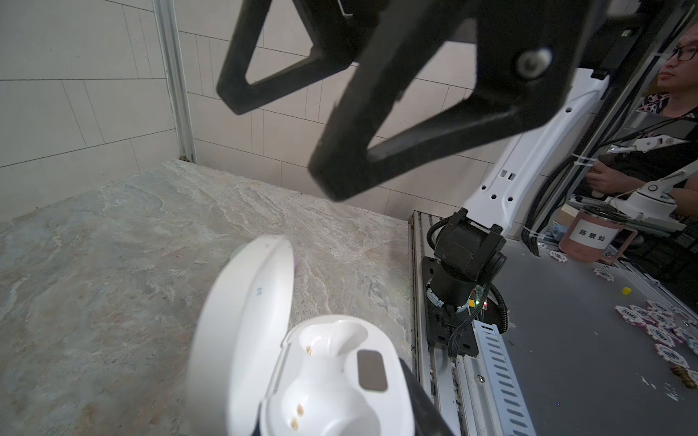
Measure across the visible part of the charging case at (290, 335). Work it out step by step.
Physical size ~ 5.5 cm
Endpoints: (194, 335), (386, 335)
Size in pixels = 386 - 194 = 192 px
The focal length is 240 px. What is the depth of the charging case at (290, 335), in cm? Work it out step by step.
Depth = focal length * physical size / size in pixels = 240 * 5.5 / 192 = 6.9 cm
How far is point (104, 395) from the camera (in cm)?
24.2
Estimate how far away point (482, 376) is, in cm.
32.9
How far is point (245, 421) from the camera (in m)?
0.058
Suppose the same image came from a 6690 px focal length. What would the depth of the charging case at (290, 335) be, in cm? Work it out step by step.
Depth = focal length * physical size / size in pixels = 6690 * 5.5 / 192 = 191.6 cm
